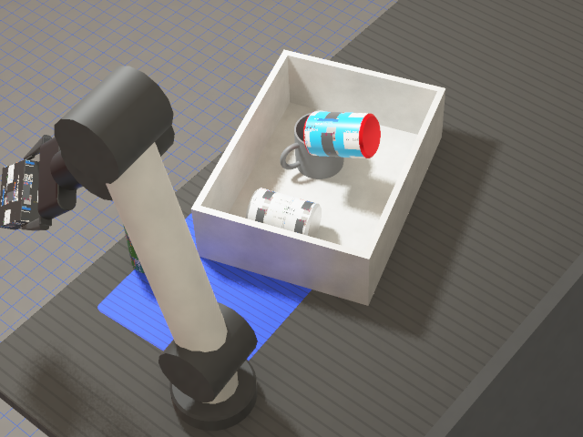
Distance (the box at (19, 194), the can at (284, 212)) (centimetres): 45
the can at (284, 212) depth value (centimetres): 200
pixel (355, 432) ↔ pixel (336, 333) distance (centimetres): 18
